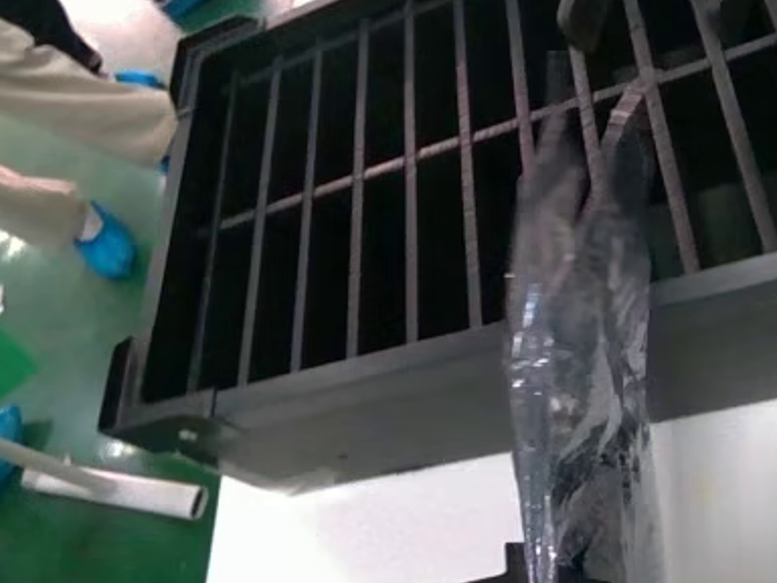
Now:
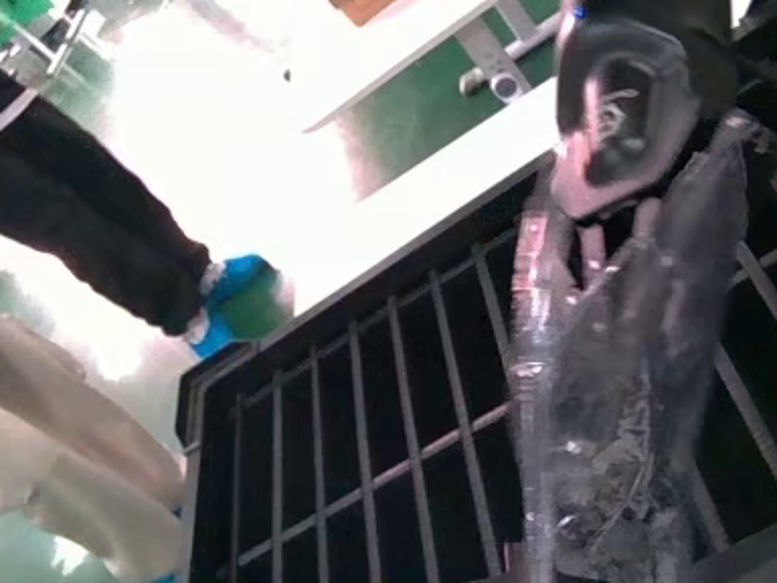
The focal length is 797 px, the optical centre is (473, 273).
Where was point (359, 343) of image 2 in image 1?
[368, 41]
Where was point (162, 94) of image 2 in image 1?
out of view
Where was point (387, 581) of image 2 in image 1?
[365, 262]
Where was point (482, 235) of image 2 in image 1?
out of view
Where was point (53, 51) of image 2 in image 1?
out of view
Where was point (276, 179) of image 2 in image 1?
out of view
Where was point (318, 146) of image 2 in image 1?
out of view
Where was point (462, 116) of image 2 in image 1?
out of view
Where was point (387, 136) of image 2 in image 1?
out of view
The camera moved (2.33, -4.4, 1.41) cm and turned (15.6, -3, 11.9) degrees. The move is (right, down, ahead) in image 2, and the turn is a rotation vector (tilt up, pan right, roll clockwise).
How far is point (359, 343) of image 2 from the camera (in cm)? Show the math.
Same point in image 1: (368, 41)
Lens distortion: small
Without the rotation = (368, 41) rotated by (-15.6, 3, -11.9) degrees = (392, 284)
Shift in y = 284 - 343 = -59 px
Pixels from centre = 284 - 273 = 11 px
Depth = (focal length * move down - pixels from centre * move ahead) / shift = (797 * (-4.4) - 11 * 1.41) / (-59) = (-3506.8 - 15.51) / (-59) = -3522.31 / (-59) = 59.7 cm
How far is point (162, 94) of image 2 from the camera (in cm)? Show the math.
Same point in image 1: out of view, so can't triangulate
Estimated depth ≈ 445.3 cm
